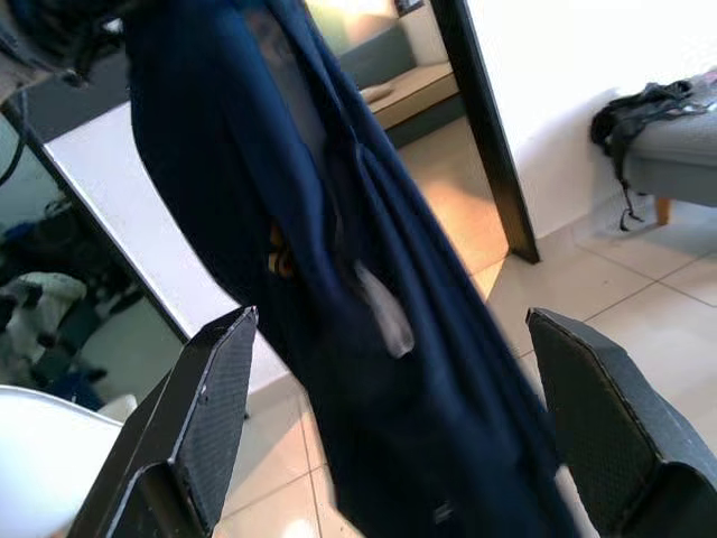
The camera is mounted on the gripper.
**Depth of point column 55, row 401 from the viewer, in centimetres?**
Around 80 centimetres

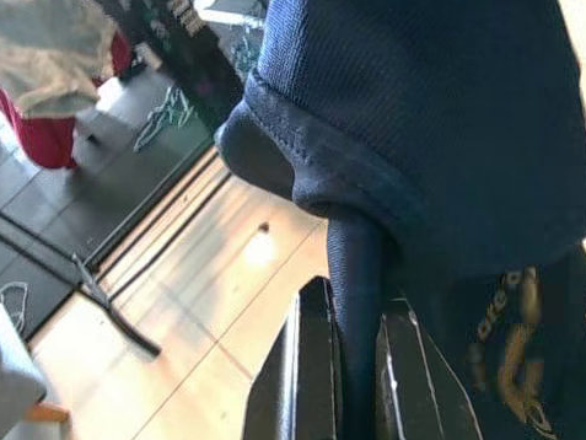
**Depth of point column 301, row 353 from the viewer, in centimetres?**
Around 8 centimetres

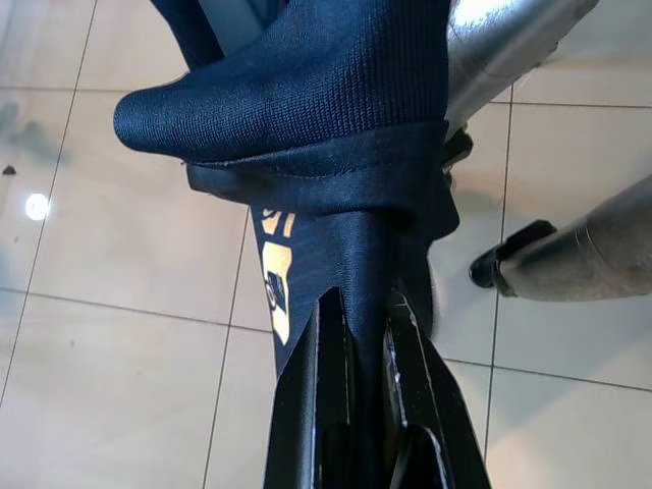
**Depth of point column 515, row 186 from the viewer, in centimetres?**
Around 79 centimetres

